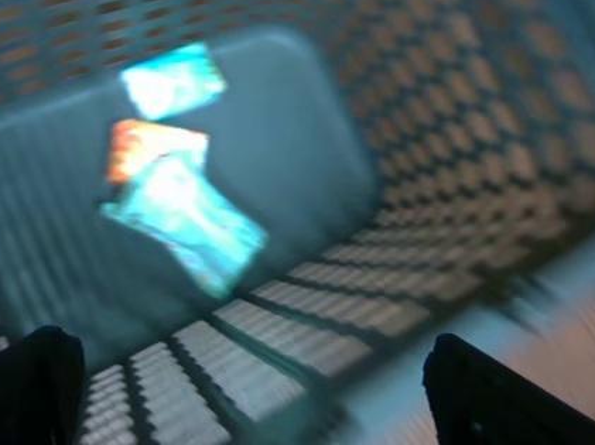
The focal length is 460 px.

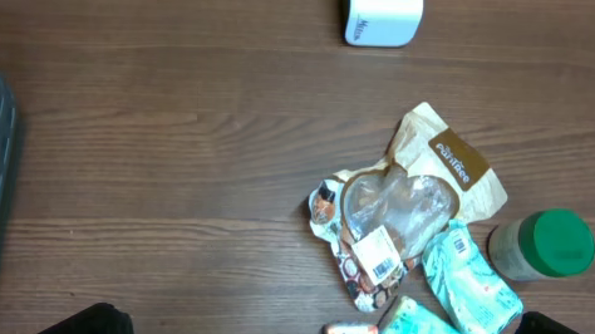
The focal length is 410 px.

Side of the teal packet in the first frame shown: left.
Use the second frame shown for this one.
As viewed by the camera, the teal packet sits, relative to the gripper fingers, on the right.
